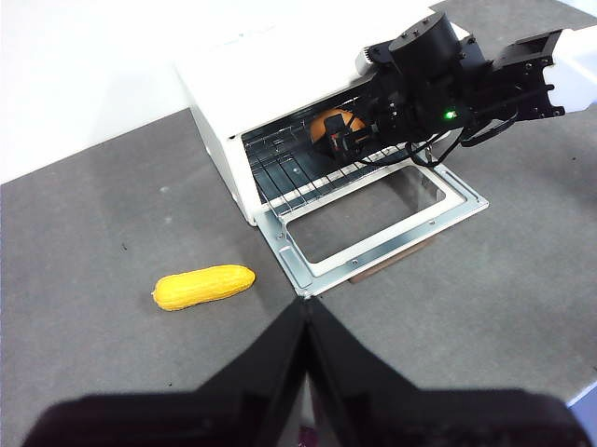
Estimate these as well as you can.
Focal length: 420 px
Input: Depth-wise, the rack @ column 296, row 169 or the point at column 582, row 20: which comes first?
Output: The rack @ column 296, row 169 is in front.
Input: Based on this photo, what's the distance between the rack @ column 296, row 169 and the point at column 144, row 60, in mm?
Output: Approximately 349 mm.
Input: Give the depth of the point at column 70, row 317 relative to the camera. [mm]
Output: Somewhere near 598 mm.
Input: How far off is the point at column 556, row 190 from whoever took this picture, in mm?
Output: Roughly 639 mm from the viewpoint.
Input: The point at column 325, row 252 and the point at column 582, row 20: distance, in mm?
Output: 786 mm or so.
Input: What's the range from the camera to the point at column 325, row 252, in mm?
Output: Roughly 618 mm from the viewpoint.
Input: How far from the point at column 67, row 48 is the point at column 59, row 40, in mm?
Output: approx 17 mm
